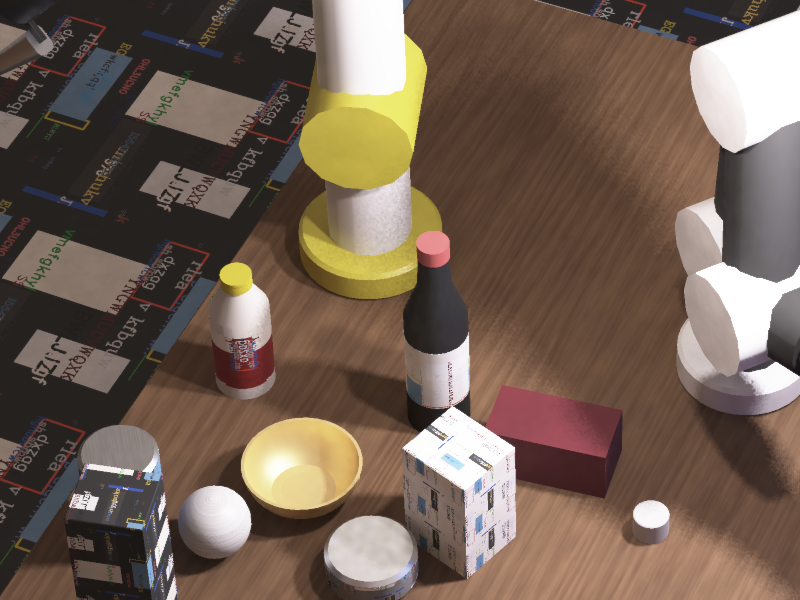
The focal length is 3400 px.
Looking through the camera, the bottle located at (435, 337) is about 10.2 ft away.
The bottle located at (435, 337) lies at a distance from the cylinder located at (650, 522) of about 0.8 ft.
The camera is separated from the cylinder located at (650, 522) by 10.2 ft.
The block located at (559, 439) has a depth from the camera of 10.3 ft.
